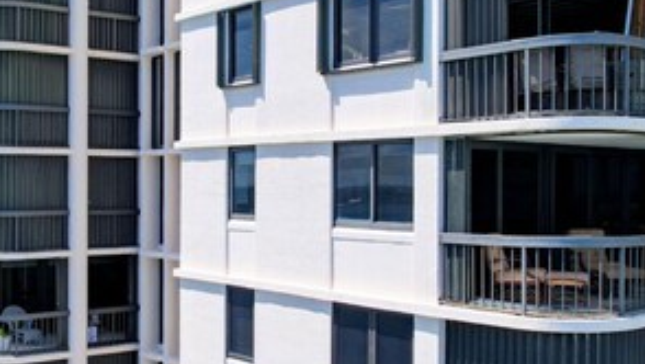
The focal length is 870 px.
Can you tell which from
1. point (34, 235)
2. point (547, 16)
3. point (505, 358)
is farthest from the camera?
point (34, 235)

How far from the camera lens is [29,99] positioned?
1774 centimetres

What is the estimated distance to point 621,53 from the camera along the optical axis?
10152 mm

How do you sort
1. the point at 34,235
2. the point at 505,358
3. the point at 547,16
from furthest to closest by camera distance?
the point at 34,235 > the point at 547,16 > the point at 505,358

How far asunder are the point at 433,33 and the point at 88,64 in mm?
10096

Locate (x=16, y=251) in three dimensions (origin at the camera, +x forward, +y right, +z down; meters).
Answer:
(17.50, -6.35, 1.44)

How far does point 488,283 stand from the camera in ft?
34.6

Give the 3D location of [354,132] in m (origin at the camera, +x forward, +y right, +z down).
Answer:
(11.57, 0.41, -0.65)

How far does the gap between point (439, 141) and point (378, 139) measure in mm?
1024

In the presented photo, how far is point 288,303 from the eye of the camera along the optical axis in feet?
41.5

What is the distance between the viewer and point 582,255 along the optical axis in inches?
416

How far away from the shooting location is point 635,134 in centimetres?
1066

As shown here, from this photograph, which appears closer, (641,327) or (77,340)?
(641,327)

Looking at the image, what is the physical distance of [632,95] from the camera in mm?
10330

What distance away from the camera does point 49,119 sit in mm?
17961

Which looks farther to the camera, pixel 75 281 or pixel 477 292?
pixel 75 281

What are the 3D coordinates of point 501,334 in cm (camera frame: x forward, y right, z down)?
(1005, 201, 173)

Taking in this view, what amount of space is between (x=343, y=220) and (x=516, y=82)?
3140 mm

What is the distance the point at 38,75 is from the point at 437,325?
11.1 metres

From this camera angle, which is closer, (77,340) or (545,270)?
(545,270)

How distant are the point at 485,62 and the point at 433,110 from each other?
0.85 m

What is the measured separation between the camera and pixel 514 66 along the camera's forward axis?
10055 millimetres

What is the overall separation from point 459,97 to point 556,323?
9.29 ft
